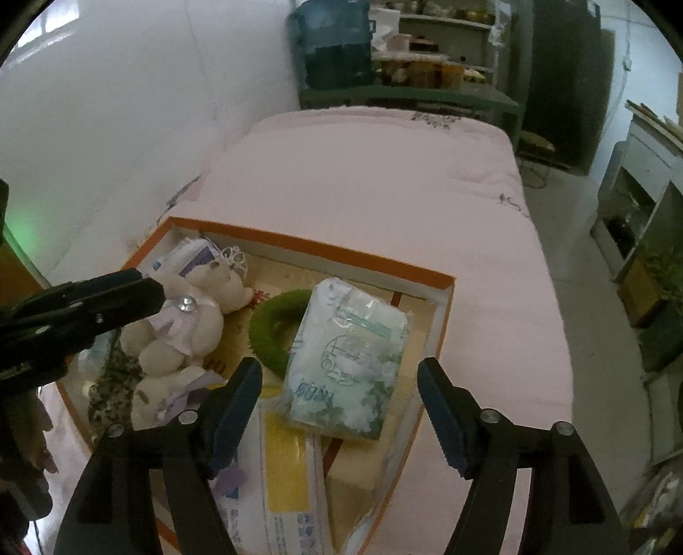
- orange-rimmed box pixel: (372, 261)
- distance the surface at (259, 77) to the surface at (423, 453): 837 mm.
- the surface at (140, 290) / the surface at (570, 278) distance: 1254 mm.
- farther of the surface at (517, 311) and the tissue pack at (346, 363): The surface at (517, 311).
